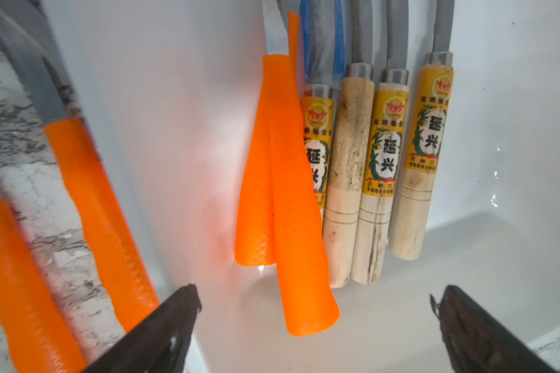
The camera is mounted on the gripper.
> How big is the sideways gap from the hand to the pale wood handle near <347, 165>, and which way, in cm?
right by 2.1 cm
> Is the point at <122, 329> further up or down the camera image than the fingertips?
down
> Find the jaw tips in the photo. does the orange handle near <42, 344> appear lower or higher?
lower
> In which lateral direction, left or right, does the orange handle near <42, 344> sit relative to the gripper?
left
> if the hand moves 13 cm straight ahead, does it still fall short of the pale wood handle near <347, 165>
no
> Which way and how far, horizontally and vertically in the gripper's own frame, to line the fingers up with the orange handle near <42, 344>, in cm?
left by 15.9 cm / down by 6.9 cm
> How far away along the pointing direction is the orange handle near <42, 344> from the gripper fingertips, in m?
0.020 m
